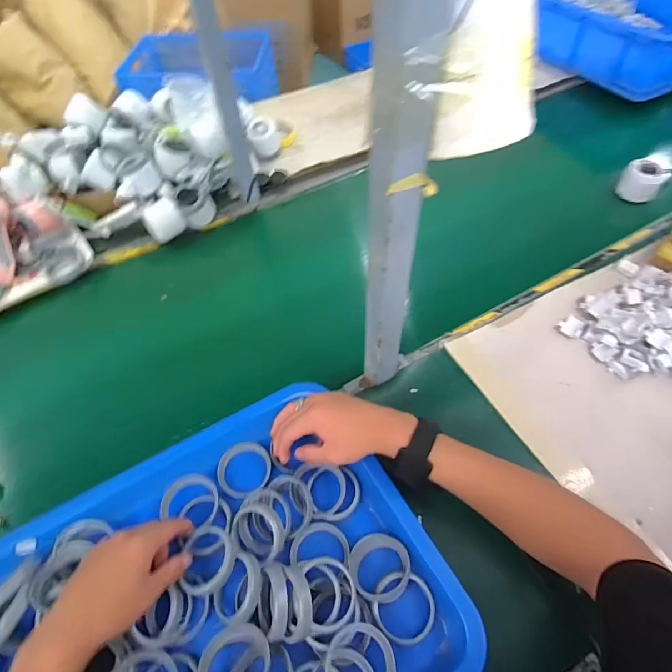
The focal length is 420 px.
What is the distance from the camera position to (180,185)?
71.2cm

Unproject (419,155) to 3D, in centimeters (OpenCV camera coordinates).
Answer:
(5.6, -12.2, 28.0)

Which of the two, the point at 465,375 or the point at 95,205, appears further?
the point at 95,205

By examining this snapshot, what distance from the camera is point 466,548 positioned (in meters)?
0.444

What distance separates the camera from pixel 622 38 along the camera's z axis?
2.850 ft

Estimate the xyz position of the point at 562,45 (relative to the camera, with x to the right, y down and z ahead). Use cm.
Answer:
(54.4, -69.9, 100.1)

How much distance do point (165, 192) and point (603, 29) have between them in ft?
3.277

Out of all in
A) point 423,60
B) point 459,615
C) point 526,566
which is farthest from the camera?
point 526,566

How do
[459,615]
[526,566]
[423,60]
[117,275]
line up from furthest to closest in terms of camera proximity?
[117,275], [526,566], [459,615], [423,60]

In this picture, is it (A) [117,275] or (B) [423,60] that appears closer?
(B) [423,60]

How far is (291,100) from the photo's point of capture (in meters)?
0.963

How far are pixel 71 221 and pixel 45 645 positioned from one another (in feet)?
2.097

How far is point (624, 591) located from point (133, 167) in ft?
2.662

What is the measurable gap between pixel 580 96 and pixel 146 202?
1051 millimetres

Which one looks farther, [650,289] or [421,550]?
[650,289]

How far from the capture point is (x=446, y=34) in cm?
22.7

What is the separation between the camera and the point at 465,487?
0.396 m

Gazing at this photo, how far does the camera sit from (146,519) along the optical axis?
44.5cm

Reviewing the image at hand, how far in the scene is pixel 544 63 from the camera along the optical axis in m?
1.046

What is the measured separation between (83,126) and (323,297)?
0.484 m

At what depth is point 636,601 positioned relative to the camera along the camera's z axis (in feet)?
1.039

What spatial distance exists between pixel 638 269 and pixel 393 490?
51.2 centimetres

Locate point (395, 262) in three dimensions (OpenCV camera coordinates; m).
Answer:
(0.050, -0.062, 0.352)
